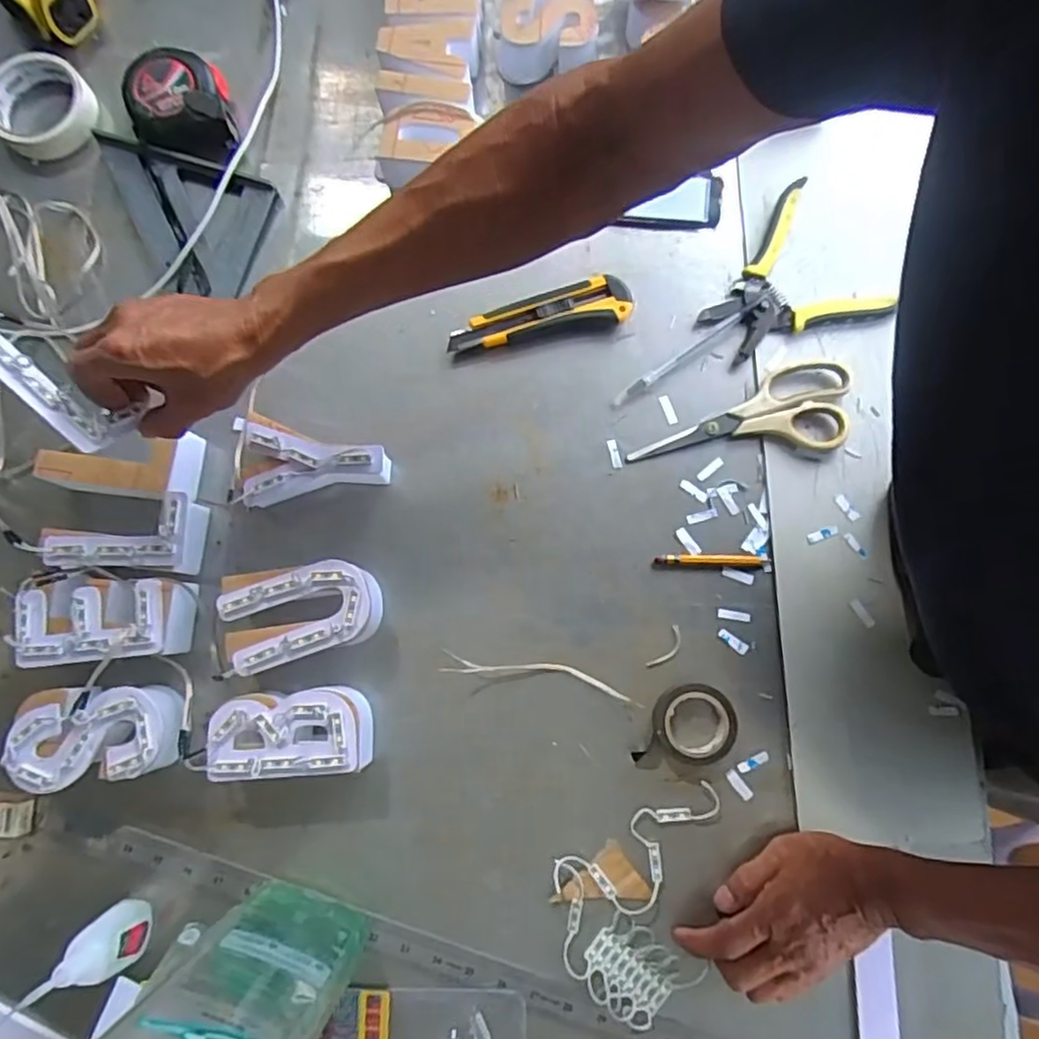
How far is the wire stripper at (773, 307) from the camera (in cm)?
58.2
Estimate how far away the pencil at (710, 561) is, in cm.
54.9
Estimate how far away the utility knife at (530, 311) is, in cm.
58.0
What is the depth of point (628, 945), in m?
0.496
